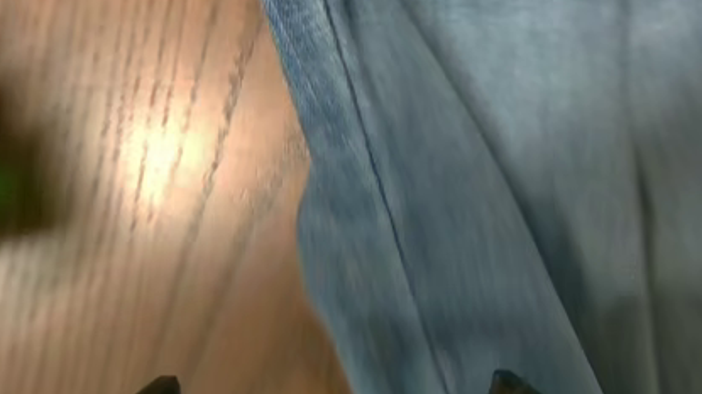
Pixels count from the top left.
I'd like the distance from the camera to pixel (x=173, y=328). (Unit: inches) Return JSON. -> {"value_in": 7.7}
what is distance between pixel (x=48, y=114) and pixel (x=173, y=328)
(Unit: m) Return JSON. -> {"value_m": 0.092}
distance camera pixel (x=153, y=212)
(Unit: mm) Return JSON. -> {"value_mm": 197}
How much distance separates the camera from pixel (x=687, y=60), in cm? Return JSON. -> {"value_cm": 19.1}
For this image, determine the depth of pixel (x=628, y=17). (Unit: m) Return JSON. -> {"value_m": 0.190}
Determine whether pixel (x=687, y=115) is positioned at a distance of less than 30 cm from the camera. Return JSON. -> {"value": true}
